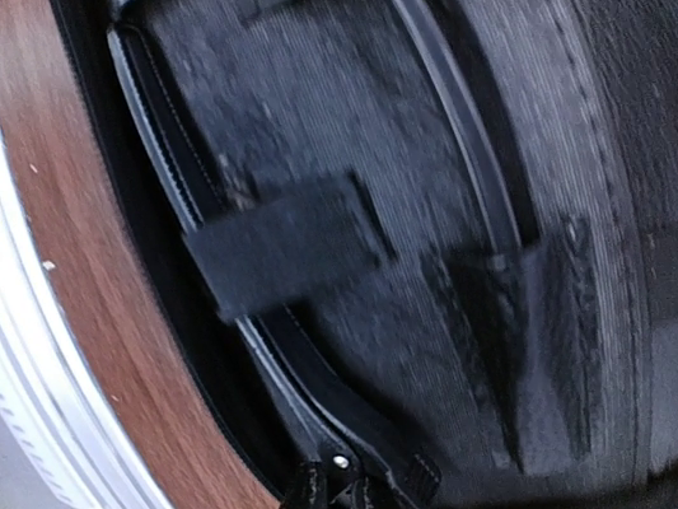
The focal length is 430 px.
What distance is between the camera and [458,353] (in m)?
0.074

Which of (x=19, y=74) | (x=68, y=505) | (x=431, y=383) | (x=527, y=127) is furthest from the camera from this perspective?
(x=68, y=505)

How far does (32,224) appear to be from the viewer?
11.9 centimetres

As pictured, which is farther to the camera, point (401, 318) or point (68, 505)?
point (68, 505)

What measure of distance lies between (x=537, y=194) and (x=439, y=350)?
33 mm

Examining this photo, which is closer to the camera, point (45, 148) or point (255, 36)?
point (255, 36)

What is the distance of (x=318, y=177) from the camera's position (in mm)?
73

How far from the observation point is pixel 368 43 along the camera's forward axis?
0.061m

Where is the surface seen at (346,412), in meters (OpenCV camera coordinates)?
(0.002, 0.033, 0.085)

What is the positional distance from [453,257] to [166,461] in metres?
0.134

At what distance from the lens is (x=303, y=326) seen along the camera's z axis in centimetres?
8.7

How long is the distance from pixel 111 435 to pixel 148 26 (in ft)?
0.500

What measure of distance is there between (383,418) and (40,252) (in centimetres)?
12.1

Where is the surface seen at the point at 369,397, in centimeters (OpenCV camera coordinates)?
(0.6, 3.0, 8.7)

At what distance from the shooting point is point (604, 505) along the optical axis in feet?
0.248

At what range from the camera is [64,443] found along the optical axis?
16.9 cm

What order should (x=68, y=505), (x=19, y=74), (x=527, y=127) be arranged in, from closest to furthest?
(x=527, y=127), (x=19, y=74), (x=68, y=505)

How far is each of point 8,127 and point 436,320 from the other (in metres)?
0.141

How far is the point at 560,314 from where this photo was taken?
0.064 m

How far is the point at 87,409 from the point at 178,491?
1.97 inches

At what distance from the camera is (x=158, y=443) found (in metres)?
0.137

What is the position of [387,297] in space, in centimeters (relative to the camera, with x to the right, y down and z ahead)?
(0.9, 0.8, 7.6)

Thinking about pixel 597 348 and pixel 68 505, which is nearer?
pixel 597 348
